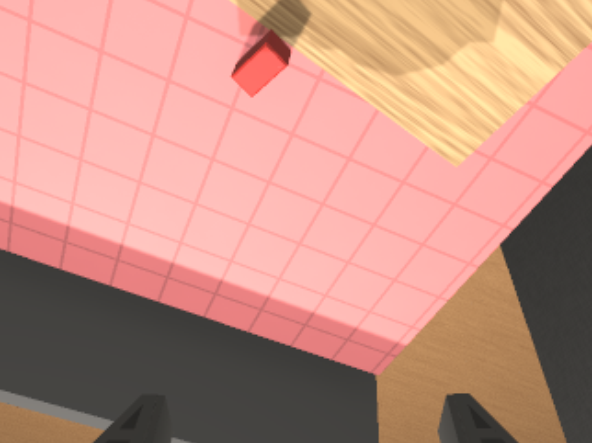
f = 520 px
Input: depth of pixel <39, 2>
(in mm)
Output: Roughly 378mm.
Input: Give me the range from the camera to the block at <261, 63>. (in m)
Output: 0.358m.
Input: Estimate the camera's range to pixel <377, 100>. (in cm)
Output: I'd estimate 39.8cm.
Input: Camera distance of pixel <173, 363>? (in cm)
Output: Maybe 53.8cm.
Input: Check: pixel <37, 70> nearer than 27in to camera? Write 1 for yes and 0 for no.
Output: 1
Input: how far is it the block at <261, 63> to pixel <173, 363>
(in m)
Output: roughly 0.327m
